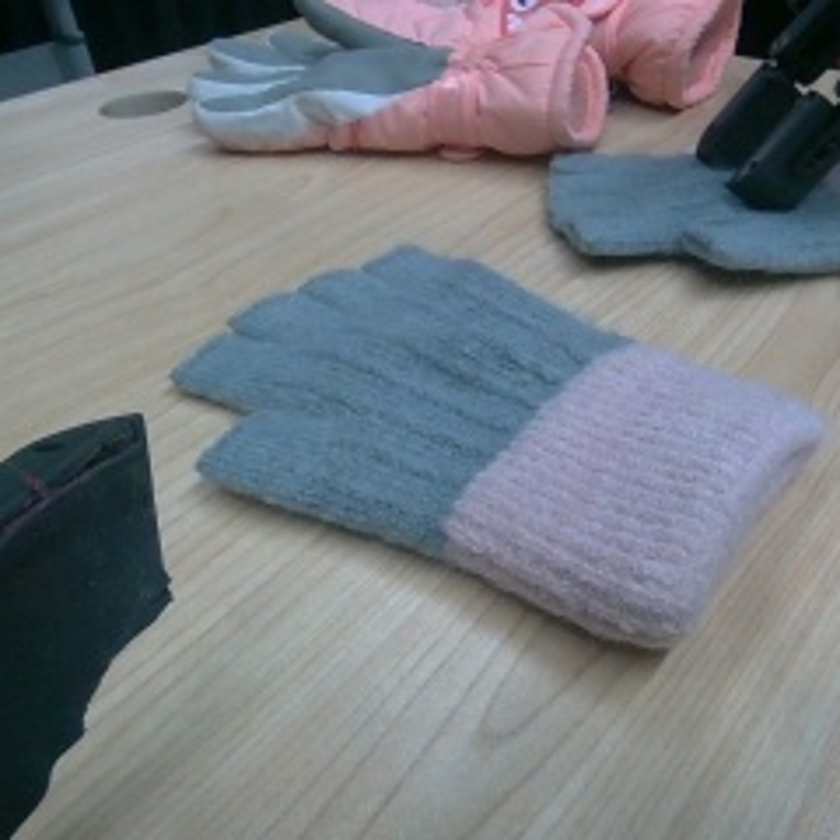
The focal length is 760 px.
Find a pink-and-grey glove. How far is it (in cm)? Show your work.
Location: (372, 92)
Edge pixels: (190, 91), (603, 78)
Size in pixels = √((603 − 190)² + (91 − 78)²) = 413 px
Real size ≈ 19.8 cm
Depth = focal length × real size / size in pixels = 760 × 19.8 / 413 = 36.4 cm
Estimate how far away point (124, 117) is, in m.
0.419
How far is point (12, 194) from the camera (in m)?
0.340
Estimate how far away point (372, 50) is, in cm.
35.2
